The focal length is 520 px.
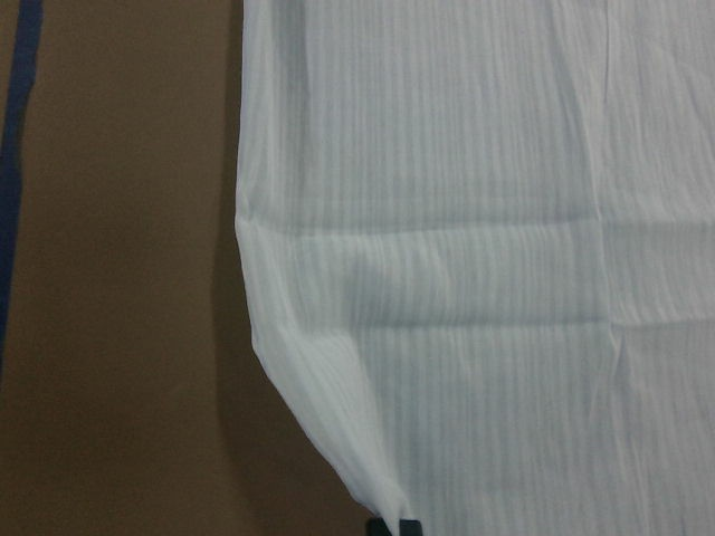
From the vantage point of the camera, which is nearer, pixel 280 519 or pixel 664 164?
pixel 280 519

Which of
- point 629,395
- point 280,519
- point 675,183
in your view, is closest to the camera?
point 280,519

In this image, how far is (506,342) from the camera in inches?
8.06

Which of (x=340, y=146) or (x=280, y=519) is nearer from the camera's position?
(x=280, y=519)

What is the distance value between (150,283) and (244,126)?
74 mm

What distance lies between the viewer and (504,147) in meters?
0.224

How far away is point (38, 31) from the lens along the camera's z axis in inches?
8.56

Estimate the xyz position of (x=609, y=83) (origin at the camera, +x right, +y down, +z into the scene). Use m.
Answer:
(0.114, -0.086, 0.236)

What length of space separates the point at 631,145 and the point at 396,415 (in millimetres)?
158

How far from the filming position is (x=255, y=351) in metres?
0.192

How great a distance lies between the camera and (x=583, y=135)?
0.229m

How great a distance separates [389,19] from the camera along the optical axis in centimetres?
23.2

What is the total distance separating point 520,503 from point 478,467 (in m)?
0.020

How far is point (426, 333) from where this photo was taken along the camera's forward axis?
0.203 m

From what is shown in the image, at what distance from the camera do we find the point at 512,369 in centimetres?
20.2

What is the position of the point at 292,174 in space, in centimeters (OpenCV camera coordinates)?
(-2.7, -3.9, 21.2)

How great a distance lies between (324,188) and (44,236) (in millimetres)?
109

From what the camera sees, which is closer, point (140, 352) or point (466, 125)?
point (140, 352)

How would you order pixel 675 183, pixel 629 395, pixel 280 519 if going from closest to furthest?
pixel 280 519, pixel 629 395, pixel 675 183

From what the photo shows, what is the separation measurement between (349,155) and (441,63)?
6.2 centimetres

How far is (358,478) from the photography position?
16.2 centimetres

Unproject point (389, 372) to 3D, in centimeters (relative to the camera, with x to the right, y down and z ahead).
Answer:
(1.2, 3.9, 19.8)

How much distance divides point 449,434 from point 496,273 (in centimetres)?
6.6
